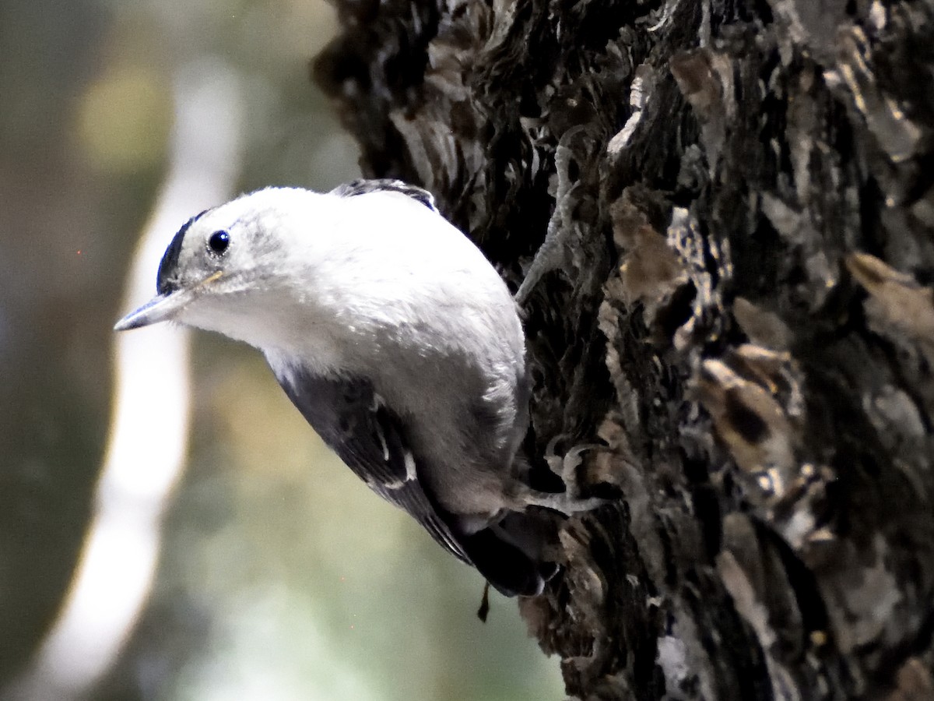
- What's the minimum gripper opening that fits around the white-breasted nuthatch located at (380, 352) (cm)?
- About 5.2 cm, judging by the image.
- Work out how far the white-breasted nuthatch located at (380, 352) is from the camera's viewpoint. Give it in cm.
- About 24.8 cm from the camera.
